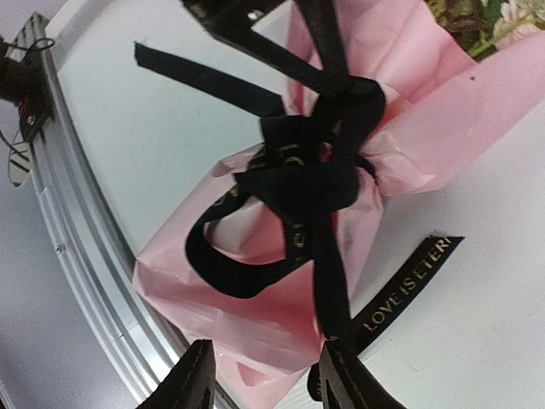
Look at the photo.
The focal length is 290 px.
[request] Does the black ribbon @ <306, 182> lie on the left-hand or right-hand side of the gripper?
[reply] Right
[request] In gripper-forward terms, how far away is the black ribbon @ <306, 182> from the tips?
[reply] 2.4 inches
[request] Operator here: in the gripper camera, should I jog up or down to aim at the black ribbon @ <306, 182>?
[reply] Up
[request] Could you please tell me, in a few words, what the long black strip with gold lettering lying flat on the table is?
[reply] A piece of ribbon
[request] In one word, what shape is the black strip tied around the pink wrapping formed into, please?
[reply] Bow
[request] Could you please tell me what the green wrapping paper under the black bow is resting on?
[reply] The wrapping under the black bow is actually pink, and it is resting on a white surface.
